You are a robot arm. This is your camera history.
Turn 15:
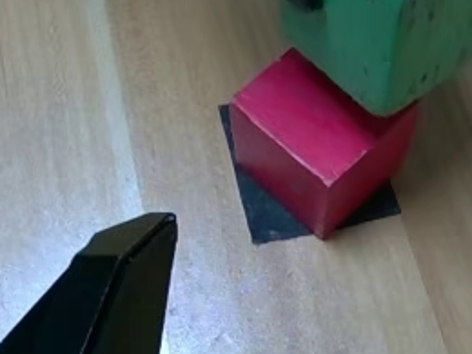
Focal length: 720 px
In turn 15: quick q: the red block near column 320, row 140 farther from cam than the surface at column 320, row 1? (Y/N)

Y.

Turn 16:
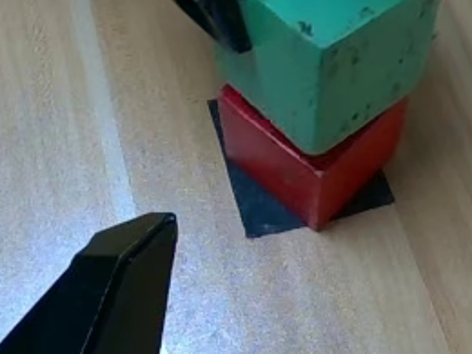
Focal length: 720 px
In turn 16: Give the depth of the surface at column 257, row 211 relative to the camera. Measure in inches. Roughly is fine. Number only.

9

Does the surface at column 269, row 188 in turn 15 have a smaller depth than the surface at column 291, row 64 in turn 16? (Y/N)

N.

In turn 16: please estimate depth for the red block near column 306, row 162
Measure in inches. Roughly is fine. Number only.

8

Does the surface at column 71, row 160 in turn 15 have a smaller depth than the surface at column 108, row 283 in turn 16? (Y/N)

N.

